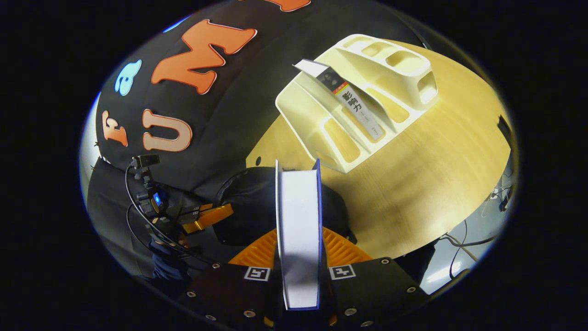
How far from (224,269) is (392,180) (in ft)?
1.045

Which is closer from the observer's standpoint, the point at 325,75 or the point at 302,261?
the point at 302,261

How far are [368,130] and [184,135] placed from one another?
28.61 inches

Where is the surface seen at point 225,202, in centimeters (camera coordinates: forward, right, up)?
(27.2, -14.3, -7.6)

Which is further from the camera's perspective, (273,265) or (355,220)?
(355,220)

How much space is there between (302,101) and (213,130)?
458 mm

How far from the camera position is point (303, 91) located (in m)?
0.342

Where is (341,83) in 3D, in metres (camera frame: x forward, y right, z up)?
(0.169, 0.065, 0.139)

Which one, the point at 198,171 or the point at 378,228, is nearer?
the point at 378,228

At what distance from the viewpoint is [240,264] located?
0.075m

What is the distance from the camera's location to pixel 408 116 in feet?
0.804

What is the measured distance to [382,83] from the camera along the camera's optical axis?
10.29 inches

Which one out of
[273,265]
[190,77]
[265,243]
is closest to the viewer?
[273,265]

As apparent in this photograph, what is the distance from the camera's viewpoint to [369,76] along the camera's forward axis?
0.286m

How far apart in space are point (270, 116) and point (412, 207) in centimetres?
68.5

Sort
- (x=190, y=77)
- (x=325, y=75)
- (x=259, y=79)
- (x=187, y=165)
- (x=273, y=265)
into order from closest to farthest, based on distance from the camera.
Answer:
(x=273, y=265)
(x=325, y=75)
(x=190, y=77)
(x=259, y=79)
(x=187, y=165)

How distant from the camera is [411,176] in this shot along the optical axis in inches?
8.98

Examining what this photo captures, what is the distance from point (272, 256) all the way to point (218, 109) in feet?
2.053

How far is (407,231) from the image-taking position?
0.668 ft

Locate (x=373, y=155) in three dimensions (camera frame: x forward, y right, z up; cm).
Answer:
(30.5, 18.1, 3.8)

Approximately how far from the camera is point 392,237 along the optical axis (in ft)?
0.731

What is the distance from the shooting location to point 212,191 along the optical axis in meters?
0.934

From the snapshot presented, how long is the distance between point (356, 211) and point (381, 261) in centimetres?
26.2
